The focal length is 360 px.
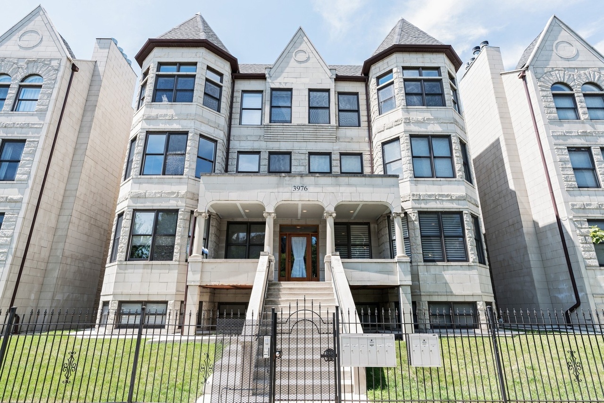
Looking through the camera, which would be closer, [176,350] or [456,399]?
[456,399]

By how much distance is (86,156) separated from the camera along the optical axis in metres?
17.7

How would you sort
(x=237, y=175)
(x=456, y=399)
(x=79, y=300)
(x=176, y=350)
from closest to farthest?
(x=456, y=399) < (x=176, y=350) < (x=237, y=175) < (x=79, y=300)

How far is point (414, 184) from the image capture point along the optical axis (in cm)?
1557

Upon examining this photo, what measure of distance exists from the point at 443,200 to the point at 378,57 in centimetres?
793

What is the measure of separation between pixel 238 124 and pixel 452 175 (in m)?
10.6

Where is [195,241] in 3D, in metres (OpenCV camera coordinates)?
(-4.08, 1.53, 13.70)

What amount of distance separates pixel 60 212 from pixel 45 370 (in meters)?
10.2

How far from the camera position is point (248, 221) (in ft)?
56.3

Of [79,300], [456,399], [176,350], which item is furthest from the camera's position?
[79,300]

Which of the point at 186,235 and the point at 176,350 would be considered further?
the point at 186,235

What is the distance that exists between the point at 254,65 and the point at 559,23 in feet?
54.1

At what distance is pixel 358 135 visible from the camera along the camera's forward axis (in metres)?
18.3

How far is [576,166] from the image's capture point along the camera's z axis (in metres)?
16.4

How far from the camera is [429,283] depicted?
1439 centimetres

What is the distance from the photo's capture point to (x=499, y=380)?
701 cm

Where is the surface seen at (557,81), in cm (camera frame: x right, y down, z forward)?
(1252, -591, 1761)

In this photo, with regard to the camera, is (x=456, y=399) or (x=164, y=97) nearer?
(x=456, y=399)

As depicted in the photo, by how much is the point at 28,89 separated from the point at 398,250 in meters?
18.4

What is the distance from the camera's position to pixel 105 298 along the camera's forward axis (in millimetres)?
14328

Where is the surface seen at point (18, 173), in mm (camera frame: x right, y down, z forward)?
(-12190, -1216, 15406)

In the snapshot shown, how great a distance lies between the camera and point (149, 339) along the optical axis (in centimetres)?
1162

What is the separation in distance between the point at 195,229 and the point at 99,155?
7.97 metres
